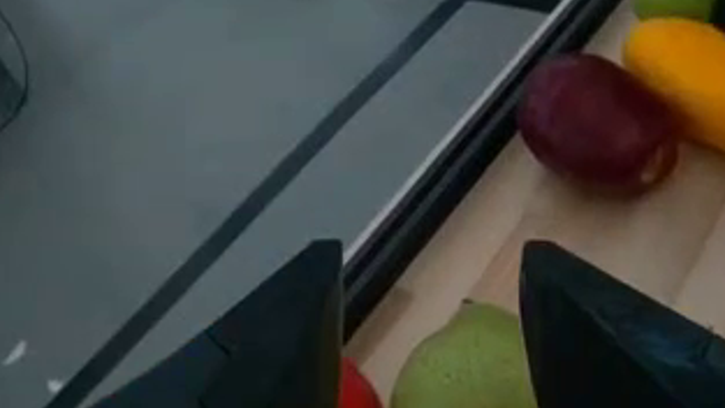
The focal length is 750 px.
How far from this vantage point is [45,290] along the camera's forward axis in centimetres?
178.5

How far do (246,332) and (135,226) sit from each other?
1.849 meters

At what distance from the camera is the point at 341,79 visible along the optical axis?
2001 mm

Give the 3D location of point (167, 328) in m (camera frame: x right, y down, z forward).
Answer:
(-0.405, 0.256, 1.592)

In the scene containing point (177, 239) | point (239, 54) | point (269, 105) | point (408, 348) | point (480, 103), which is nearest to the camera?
point (408, 348)

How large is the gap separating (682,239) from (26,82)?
8.417 ft

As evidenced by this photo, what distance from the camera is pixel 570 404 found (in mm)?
89

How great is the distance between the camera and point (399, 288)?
1.342ft

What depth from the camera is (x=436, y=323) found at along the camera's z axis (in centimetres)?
38.7

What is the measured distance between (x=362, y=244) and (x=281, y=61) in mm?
1807

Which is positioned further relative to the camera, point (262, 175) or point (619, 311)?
point (262, 175)

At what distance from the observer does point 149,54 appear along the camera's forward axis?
241.9 centimetres

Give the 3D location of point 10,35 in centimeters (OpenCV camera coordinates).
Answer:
(-134.1, -64.2, 282.8)

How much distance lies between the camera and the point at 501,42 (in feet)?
6.180

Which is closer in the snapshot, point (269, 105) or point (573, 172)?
point (573, 172)

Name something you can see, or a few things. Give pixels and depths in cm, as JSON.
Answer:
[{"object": "pear", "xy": [475, 406], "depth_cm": 27.8}]

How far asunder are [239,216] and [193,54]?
801 millimetres

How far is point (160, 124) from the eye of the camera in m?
2.115
